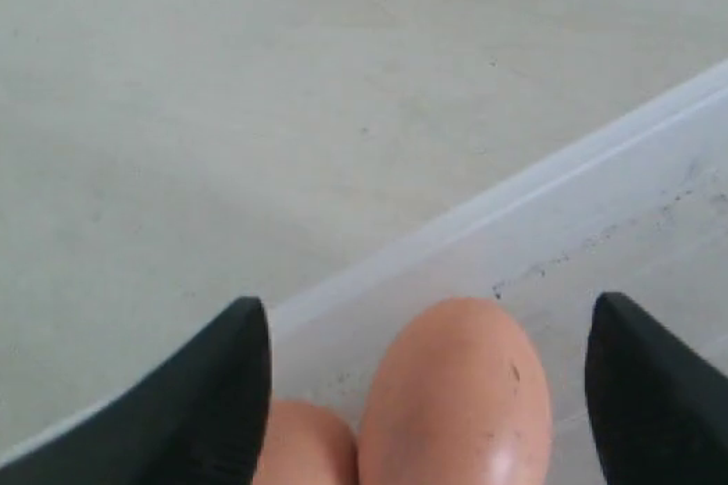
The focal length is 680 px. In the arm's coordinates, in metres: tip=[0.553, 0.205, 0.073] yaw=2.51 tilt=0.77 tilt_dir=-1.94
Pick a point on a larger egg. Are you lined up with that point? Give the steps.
Larger egg: at (457, 413)
Spot straight below the gripper: (453, 357)
Gap right in the image ≈ 0.000 m
Gap up in the image ≈ -0.011 m
Image right, in the arm's axes = (cos(yaw), sin(yaw)) = (cos(2.51), sin(2.51)) = (-0.807, 0.590)
Image up, in the arm's axes = (-sin(yaw), cos(yaw)) = (-0.590, -0.807)
Move = gap right · image right + gap up · image up = 0.000 · (-0.807, 0.590) + (-0.011) · (-0.590, -0.807) = (0.006, 0.009) m
Target = tip + move = (0.553, 0.205) + (0.006, 0.009) = (0.559, 0.214) m
Distance to move = √(0.006² + 0.009²) = 0.011 m
Lined up (within 0.02 m)? 0.011 < 0.02, so yes
